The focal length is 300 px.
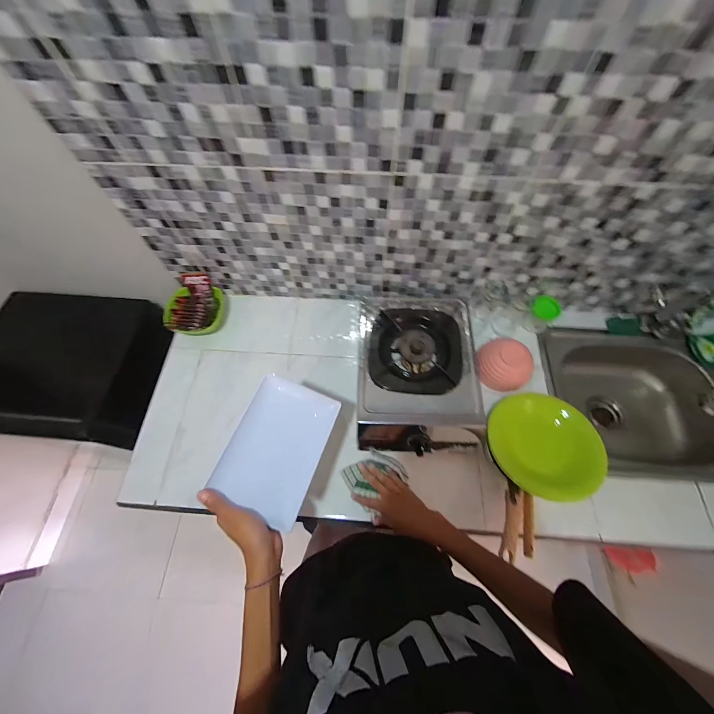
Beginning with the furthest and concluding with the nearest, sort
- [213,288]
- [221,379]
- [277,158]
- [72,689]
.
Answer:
[72,689] → [213,288] → [221,379] → [277,158]

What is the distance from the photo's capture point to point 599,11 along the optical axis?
1.155 ft

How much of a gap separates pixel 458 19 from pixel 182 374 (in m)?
0.865

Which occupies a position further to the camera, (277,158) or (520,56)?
(277,158)

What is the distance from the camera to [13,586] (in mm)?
1196

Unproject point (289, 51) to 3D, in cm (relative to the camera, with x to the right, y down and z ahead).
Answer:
(-9.2, -41.3, 40.7)

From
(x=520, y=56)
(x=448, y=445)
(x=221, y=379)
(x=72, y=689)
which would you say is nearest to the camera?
(x=520, y=56)

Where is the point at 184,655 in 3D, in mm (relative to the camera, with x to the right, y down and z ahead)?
(-684, 1187, 1197)

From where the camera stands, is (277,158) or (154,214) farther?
(154,214)

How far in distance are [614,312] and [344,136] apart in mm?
853

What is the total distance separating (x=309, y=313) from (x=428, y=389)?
0.413 m

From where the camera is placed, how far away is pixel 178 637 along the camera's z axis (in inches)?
47.95

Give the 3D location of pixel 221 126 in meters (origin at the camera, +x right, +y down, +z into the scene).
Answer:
(-0.226, -0.383, 0.500)

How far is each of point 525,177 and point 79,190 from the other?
1489mm

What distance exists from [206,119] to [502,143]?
48.5 cm

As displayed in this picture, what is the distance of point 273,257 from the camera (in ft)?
2.546

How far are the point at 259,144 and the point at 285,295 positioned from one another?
16.78 inches

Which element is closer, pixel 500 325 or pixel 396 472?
pixel 396 472

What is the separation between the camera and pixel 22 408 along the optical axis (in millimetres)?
914

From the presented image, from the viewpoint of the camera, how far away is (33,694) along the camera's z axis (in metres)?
1.090

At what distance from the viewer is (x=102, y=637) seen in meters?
1.198

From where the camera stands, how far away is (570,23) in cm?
36.0

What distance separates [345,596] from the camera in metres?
0.375
